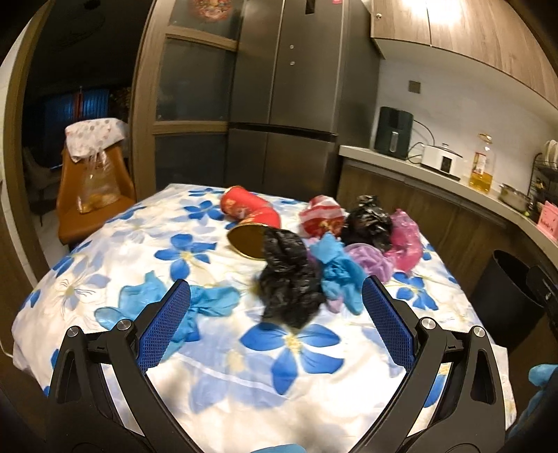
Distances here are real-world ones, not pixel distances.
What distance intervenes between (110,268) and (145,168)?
3.203 feet

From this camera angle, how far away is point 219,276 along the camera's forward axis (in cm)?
26.4

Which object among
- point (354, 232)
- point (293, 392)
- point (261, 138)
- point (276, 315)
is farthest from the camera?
point (261, 138)

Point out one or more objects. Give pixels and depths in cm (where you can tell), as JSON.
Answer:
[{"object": "red can", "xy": [248, 209]}, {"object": "tall fridge", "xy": [286, 93], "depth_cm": 92.1}, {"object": "blue-flowered white cloth", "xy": [115, 251], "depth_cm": 25.3}, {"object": "orange chair", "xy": [71, 217]}, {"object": "flat blue glove", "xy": [206, 299], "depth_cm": 20.5}, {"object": "pink bag", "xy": [404, 237], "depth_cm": 31.7}]

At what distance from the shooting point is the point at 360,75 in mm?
887

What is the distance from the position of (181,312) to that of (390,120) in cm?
133.9

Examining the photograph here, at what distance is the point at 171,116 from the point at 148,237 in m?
1.010

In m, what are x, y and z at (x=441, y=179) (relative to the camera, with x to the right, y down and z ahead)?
(0.707, -0.183, 0.700)

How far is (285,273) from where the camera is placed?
0.227m

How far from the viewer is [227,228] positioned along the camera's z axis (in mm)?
386

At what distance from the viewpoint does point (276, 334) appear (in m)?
0.201

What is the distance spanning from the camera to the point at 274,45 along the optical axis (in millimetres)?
856

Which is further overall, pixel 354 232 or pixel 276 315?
pixel 354 232

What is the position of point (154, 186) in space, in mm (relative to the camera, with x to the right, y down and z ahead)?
(-704, -205, 1072)

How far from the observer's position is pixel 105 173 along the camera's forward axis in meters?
0.748

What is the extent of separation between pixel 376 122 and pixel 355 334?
1.521 m

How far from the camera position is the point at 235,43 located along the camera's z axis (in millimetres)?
1018

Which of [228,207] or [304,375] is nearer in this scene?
[304,375]
